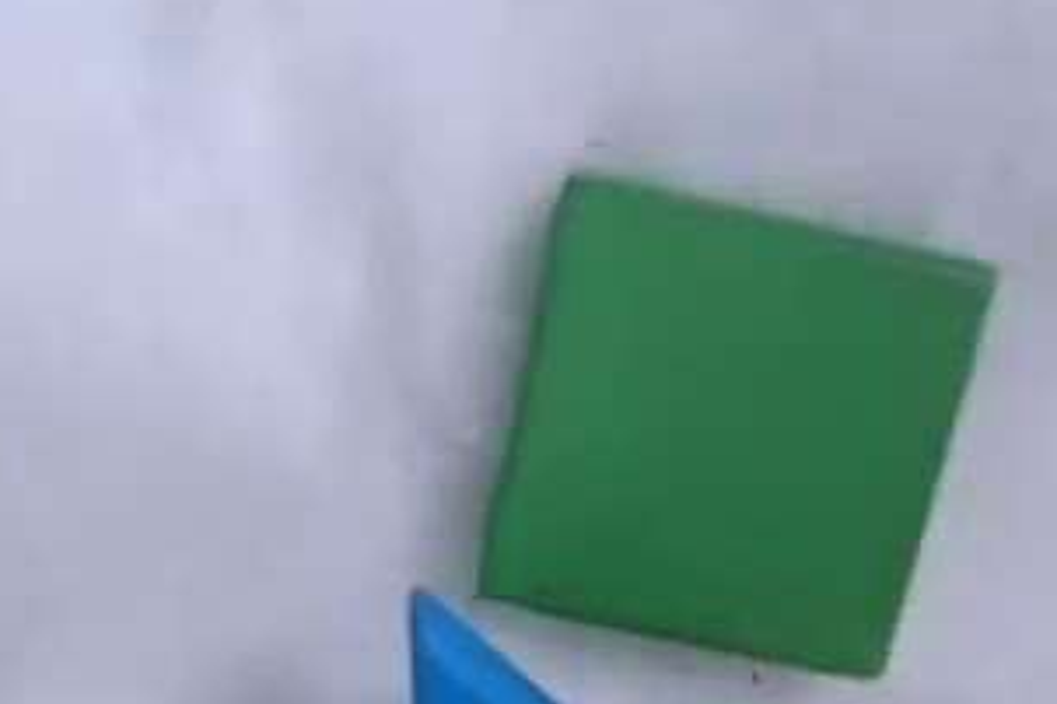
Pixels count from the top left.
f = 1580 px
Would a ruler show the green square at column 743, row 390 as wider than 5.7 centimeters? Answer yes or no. no
